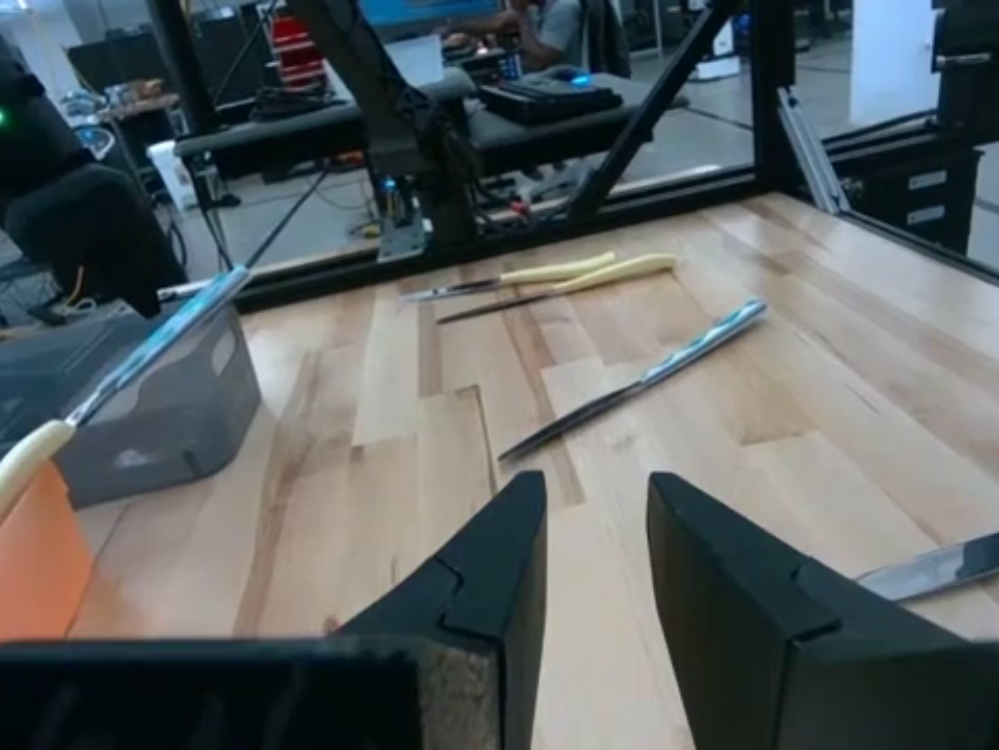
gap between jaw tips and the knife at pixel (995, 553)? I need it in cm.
about 23.8 cm

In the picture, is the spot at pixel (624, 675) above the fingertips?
no

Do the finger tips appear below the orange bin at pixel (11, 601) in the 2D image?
no

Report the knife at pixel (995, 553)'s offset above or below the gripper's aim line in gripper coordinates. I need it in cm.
down by 9.9 cm

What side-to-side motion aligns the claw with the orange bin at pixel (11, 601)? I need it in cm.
left by 23.8 cm

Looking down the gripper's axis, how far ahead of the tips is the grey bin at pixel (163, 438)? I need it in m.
about 0.282 m

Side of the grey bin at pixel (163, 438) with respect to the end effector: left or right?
left

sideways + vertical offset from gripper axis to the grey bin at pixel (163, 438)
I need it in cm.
left by 24.3 cm / down by 12.0 cm

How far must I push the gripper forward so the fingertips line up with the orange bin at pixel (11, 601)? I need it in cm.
about 14.2 cm

